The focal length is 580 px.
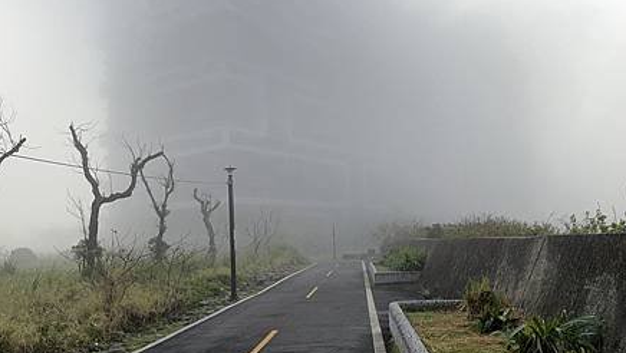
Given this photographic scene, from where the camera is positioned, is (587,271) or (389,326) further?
(389,326)

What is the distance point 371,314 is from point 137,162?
47.2 ft

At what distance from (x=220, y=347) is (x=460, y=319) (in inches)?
174

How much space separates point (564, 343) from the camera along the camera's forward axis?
5.79 meters

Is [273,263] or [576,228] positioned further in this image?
[273,263]

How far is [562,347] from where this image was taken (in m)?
5.76

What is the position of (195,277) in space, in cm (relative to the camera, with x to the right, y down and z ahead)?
(-462, 402, 2290)

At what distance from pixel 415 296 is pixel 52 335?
10.6 metres

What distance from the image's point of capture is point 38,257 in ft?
136

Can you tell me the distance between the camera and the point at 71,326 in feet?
38.8

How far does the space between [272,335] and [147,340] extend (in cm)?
269

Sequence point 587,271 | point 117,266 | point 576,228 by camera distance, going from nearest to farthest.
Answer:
point 587,271
point 576,228
point 117,266

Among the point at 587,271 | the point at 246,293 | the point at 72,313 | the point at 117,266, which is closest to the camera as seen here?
the point at 587,271

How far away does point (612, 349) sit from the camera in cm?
546

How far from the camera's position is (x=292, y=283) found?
26621mm

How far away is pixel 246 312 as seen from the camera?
1623cm

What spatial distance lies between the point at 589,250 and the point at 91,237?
726 inches

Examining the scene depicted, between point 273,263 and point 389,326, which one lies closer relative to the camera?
point 389,326

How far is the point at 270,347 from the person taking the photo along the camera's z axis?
1051 cm

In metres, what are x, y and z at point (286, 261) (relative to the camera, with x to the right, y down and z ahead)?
(-2.16, 7.01, 47.09)

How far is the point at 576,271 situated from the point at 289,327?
7.32 metres

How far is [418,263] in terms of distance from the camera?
23.4m

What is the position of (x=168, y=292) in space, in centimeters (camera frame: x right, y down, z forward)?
(-417, 335, 1675)
